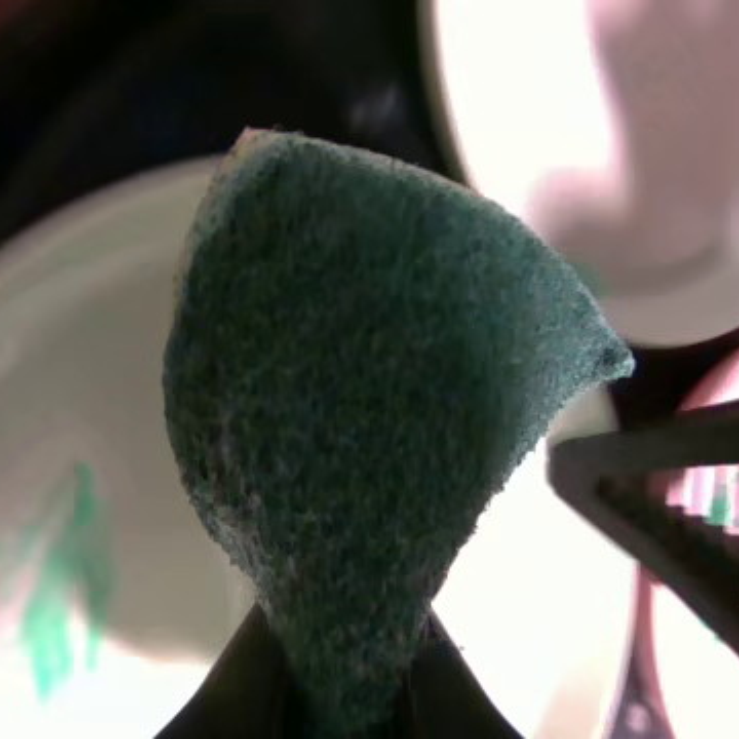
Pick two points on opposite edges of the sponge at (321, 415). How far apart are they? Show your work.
Physical size ≈ 5.0 cm
Edge pixels: (226, 551), (476, 195)
Size in the image = √((476 - 226)² + (551 - 195)²) = 435 px
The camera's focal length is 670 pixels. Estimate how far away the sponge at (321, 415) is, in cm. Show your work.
Depth = focal length · physical size / size in the image = 670 · 5.0 / 435 = 7.7 cm
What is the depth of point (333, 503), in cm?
7.1
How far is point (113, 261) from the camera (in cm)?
13.1
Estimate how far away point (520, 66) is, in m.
0.18
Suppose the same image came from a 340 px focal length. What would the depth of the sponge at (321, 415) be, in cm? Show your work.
Depth = focal length · physical size / size in the image = 340 · 5.0 / 435 = 3.9 cm
